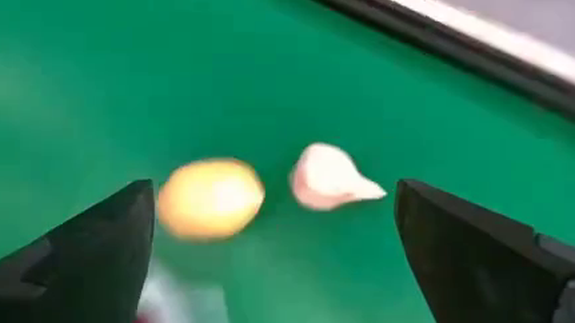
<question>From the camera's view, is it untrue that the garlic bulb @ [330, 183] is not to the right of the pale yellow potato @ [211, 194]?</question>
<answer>Yes</answer>
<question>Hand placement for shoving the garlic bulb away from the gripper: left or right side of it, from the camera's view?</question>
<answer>Left</answer>
